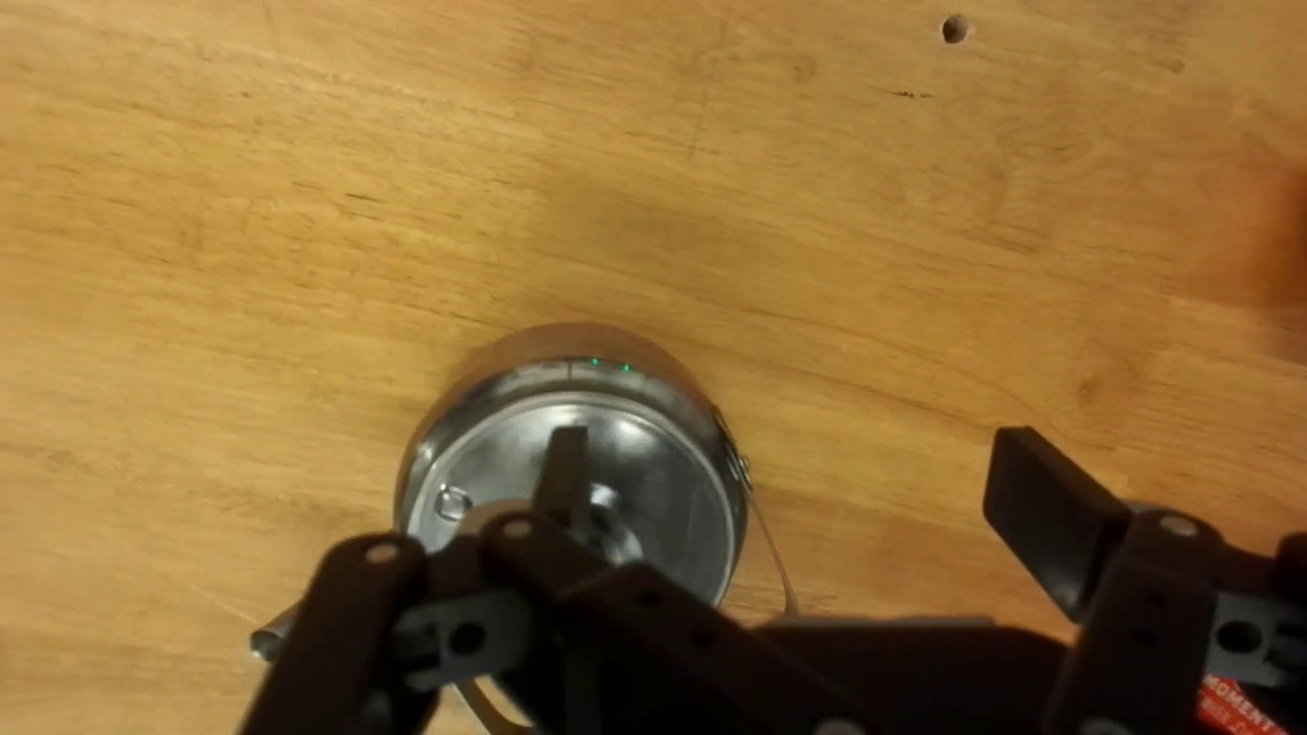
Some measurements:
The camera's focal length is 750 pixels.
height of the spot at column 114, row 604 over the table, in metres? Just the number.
0.000

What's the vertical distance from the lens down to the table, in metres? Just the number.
0.276

